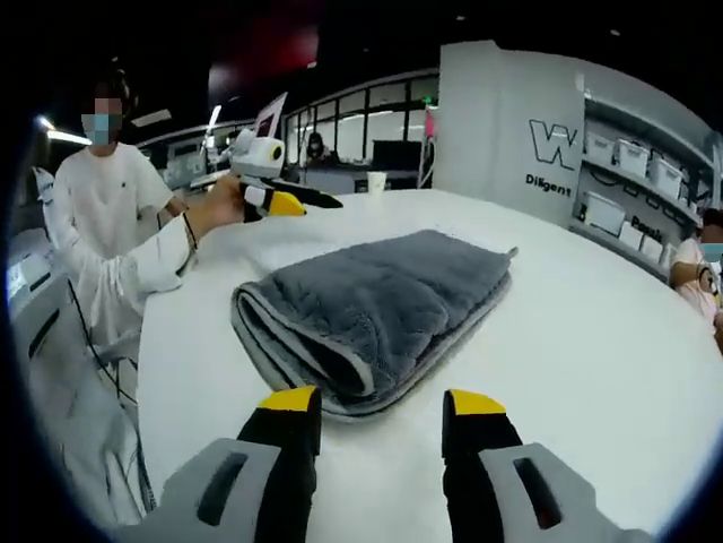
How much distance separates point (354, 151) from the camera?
173.36 inches

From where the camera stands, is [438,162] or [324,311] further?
[438,162]

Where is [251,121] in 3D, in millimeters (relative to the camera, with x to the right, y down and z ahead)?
(-3323, -4331, 4692)

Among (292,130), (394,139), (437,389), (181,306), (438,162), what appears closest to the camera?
(437,389)

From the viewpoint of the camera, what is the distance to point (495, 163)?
84.71 inches

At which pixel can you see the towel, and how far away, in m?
[379,300], 0.175 m

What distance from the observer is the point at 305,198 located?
0.38 metres

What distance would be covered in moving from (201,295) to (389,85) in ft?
15.28

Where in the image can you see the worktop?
[588,338]

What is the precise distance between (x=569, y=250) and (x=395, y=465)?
687mm

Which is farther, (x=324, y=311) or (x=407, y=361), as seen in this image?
(x=324, y=311)

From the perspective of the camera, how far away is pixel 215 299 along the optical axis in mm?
244

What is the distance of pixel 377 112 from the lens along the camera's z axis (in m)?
3.64

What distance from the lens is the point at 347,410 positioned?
13.0 centimetres

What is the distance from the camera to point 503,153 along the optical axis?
2058 mm

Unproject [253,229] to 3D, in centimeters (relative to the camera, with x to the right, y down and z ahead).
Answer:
(-27.5, -12.2, 48.1)

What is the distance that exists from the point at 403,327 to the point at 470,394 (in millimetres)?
71

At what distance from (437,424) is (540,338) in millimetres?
158

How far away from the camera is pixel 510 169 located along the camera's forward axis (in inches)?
82.26
